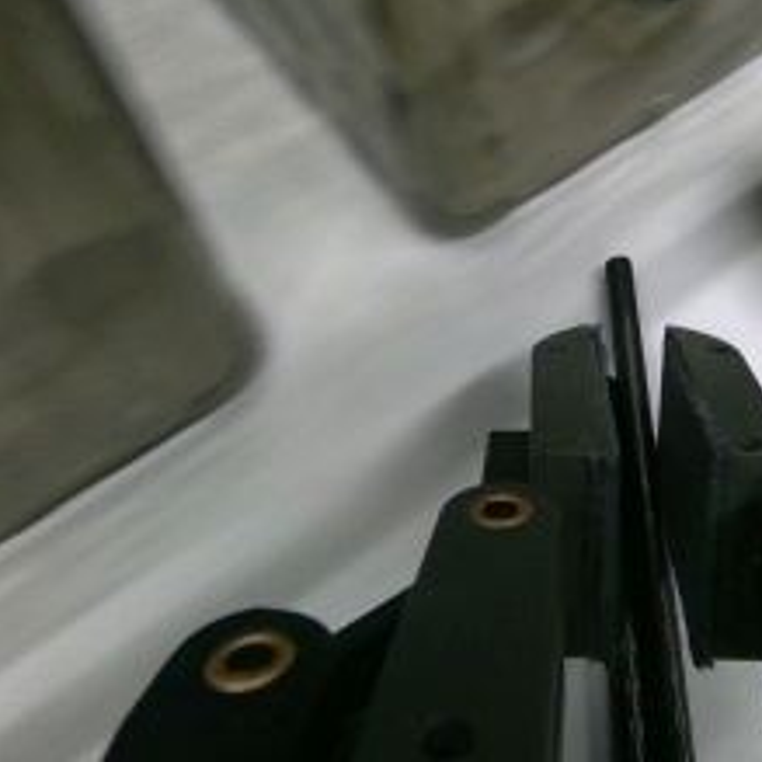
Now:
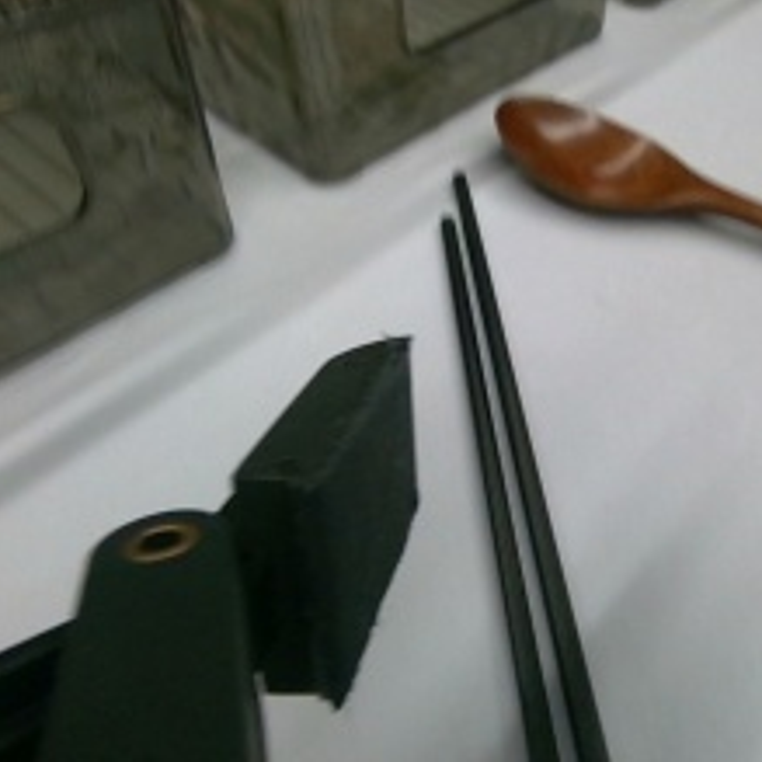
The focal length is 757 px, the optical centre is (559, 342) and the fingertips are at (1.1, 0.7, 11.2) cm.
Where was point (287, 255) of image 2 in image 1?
[370, 397]
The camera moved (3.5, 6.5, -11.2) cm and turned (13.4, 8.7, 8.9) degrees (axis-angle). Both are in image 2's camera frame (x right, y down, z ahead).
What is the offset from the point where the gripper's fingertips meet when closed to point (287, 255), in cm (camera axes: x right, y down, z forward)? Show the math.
Same point in image 1: (370, 397)
Lens distortion: small
With the camera's turn undone = (370, 397) rotated by (-13.4, -8.7, -8.9) degrees = (255, 631)
Disparity in y = 631 - 255 = 376 px
Pixels from centre = 631 - 342 = 289 px
Depth = (focal length * move down - pixels from centre * move ahead) / disparity = (757 * 6.5 - 289 * (-11.2)) / 376 = (4920.5 - (-3236.8)) / 376 = 8157.3 / 376 = 21.7 cm
Right of the camera = (x - centre x) * depth / focal length = (287 - 559) * 21.7 / 757 = -7.8 cm
Down from the camera = (y - centre y) * depth / focal length = (255 - 342) * 21.7 / 757 = -2.5 cm
From the fingertips = (right, down, depth) - fingertips = (-7.8, -2.5, 21.7) - (1.1, 0.7, 11.2) = (-8.9, -3.2, 10.5) cm
Between the fingers? no
